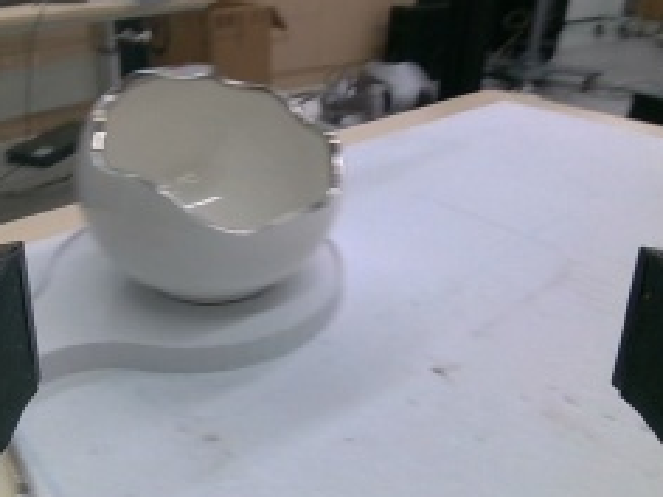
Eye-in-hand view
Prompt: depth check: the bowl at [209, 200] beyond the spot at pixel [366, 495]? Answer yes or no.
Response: Yes.

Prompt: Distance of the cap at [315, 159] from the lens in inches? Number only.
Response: Not visible.

